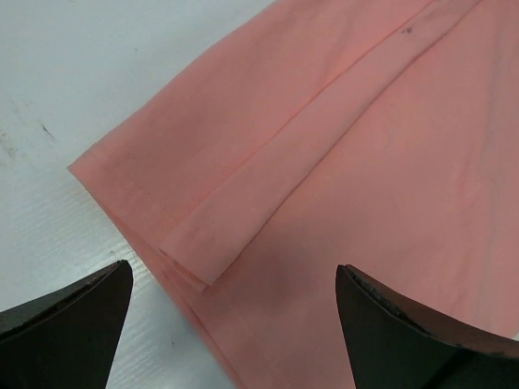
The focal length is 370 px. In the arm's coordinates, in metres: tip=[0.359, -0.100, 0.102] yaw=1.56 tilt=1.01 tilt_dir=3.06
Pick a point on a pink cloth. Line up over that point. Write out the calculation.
Pink cloth: pixel (367, 135)
Where the gripper would land: (224, 272)
Gap right in the image ≈ 0.099 m
Gap up in the image ≈ 0.095 m
Image right, in the arm's axes = (cos(yaw), sin(yaw)) = (cos(1.56), sin(1.56)) = (0.011, 1.000)
Image up, in the arm's axes = (-sin(yaw), cos(yaw)) = (-1.000, 0.011)
Move = gap right * image right + gap up * image up = 0.099 * (0.011, 1.000) + 0.095 * (-1.000, 0.011) = (-0.094, 0.100) m
Target = tip + move = (0.359, -0.100) + (-0.094, 0.100) = (0.265, 0.000) m
Length of the move = sqrt((-0.094)^2 + 0.100^2) = 0.137 m
Lined up already (within 0.02 m)? 0.137 >= 0.02, so no
